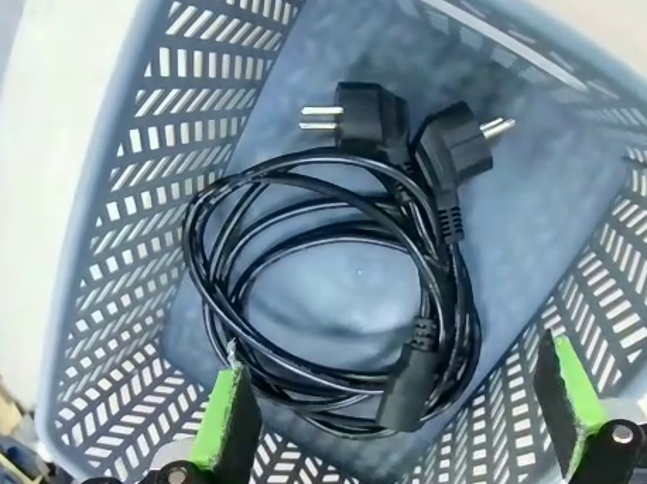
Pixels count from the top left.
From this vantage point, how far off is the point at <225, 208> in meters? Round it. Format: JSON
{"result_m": 0.31}
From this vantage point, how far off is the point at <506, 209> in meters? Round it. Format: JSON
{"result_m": 0.26}
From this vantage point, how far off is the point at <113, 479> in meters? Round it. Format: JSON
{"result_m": 0.09}
